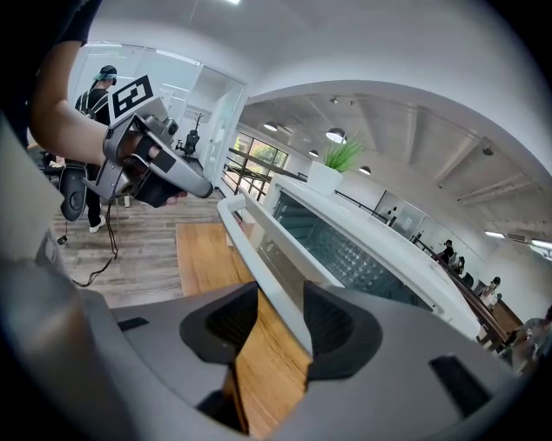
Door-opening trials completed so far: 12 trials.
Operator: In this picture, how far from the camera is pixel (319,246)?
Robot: Approximately 47.3 cm
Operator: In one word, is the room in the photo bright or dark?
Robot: Bright
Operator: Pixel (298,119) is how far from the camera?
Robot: Approximately 416.9 cm
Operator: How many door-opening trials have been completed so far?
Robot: 12 trials
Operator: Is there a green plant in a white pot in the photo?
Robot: Yes, there is.
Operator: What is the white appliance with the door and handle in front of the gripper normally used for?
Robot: It is normally used for heating or cooking food.
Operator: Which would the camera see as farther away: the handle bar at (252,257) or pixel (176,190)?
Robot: Pixel (176,190)
